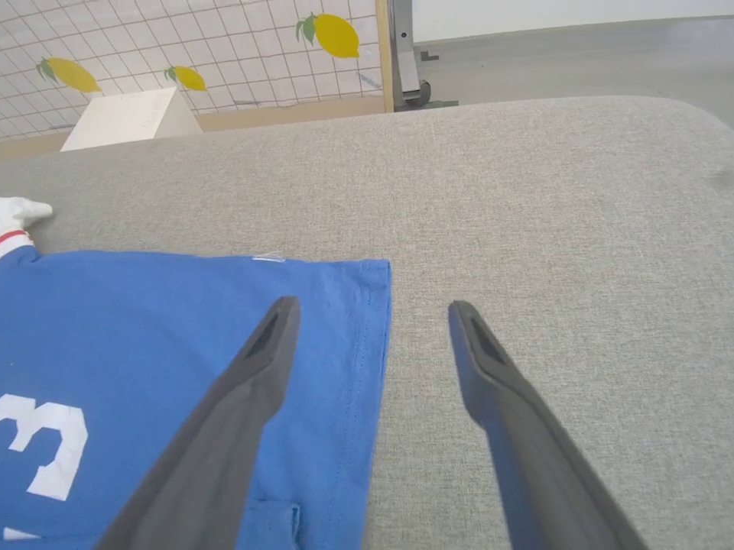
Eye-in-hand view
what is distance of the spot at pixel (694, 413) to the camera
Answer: Roughly 20 cm.
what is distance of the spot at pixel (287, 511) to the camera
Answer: Roughly 19 cm.
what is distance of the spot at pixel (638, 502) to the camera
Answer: Roughly 18 cm.
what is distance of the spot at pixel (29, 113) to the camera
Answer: Roughly 88 cm.
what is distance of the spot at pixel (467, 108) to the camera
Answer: Roughly 37 cm.
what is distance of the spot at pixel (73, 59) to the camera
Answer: Roughly 77 cm.
